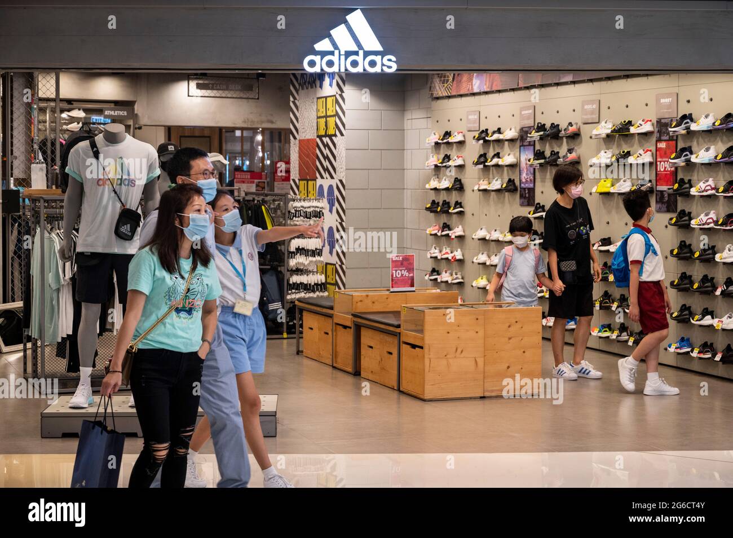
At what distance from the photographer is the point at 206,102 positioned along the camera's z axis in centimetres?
1653

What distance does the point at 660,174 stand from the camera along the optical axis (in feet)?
30.2

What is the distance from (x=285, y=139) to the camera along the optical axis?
58.6 feet

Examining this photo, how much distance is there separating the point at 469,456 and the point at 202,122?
12.1 meters

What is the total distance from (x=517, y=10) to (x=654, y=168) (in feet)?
13.8

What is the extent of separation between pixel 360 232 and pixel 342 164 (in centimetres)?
97

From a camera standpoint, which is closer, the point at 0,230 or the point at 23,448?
the point at 23,448

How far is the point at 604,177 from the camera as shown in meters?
9.90

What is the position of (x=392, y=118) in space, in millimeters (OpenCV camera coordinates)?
(360, -2116, 13078)

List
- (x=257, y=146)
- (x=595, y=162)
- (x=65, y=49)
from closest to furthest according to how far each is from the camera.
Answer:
(x=65, y=49) → (x=595, y=162) → (x=257, y=146)

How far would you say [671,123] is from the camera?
29.7ft

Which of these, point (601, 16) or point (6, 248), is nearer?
point (601, 16)

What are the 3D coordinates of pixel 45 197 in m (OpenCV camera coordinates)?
(-2.61, -0.58, 7.59)

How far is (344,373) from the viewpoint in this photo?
873cm

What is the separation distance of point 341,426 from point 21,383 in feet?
10.3

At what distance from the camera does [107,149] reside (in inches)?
257

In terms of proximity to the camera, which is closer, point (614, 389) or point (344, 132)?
point (614, 389)

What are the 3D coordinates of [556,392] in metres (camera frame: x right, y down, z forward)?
(1.59, 1.03, 7.77)

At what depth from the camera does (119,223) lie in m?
6.32

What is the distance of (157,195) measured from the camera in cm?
662

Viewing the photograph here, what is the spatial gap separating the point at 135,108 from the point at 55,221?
860 centimetres

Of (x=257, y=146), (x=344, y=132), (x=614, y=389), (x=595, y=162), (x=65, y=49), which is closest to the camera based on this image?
(x=65, y=49)
